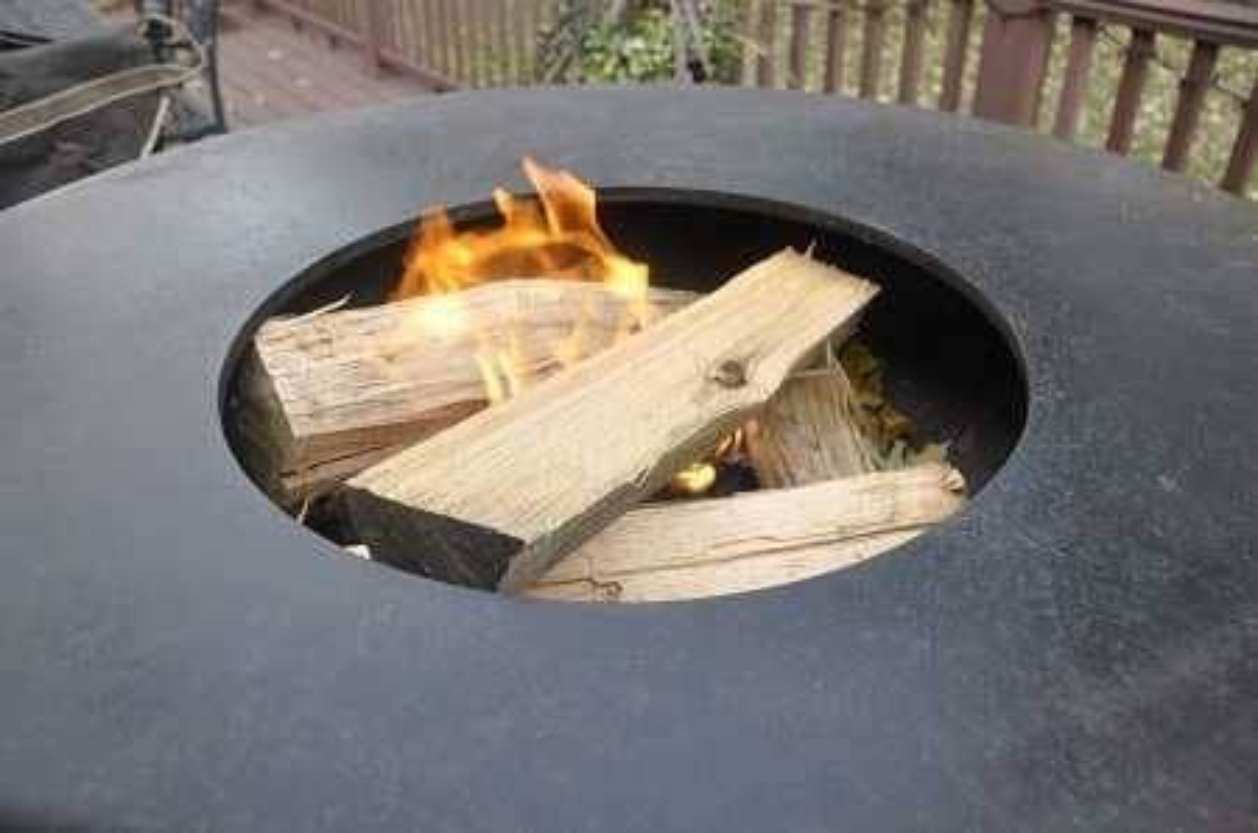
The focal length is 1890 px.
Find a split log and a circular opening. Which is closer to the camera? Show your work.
Split log: at (596, 431), depth ≈ 104.6 cm
Circular opening: at (705, 252), depth ≈ 132.7 cm
Depths: 104.6 < 132.7
Answer: split log
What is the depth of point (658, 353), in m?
1.115
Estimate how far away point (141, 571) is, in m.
0.911
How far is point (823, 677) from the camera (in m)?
0.862
